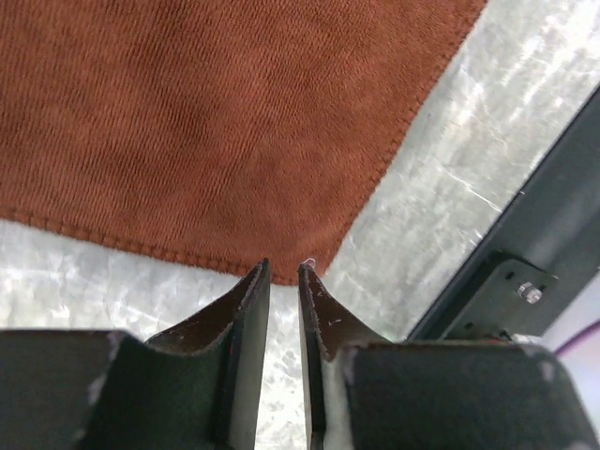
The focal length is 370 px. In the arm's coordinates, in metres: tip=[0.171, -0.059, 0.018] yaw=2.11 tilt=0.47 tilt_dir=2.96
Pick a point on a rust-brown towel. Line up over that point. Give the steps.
Rust-brown towel: at (219, 135)
Where the gripper would land: (275, 253)
Offset right in the image ≈ -0.019 m
Offset up in the image ≈ 0.054 m
Image right, in the arm's axes = (cos(yaw), sin(yaw)) = (cos(2.11), sin(2.11)) = (-0.513, 0.858)
Image up, in the arm's axes = (-sin(yaw), cos(yaw)) = (-0.858, -0.513)
Move = offset right * image right + offset up * image up = -0.019 * (-0.513, 0.858) + 0.054 * (-0.858, -0.513) = (-0.037, -0.044) m
Target = tip + move = (0.171, -0.059) + (-0.037, -0.044) = (0.134, -0.103) m
Length of the move = sqrt((-0.037)^2 + (-0.044)^2) = 0.057 m
Lined up before the move (within 0.02 m)? 0.057 >= 0.02, so no
